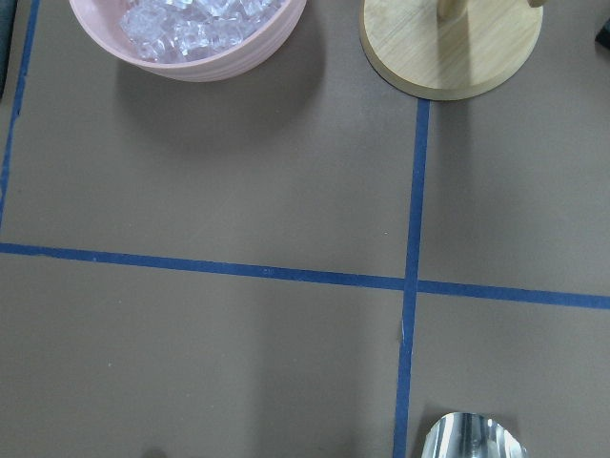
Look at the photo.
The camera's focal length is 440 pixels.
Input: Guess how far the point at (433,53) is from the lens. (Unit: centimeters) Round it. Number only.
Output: 37
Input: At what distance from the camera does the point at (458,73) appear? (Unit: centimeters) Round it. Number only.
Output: 37
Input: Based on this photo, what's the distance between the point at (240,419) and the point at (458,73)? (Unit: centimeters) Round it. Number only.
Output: 34
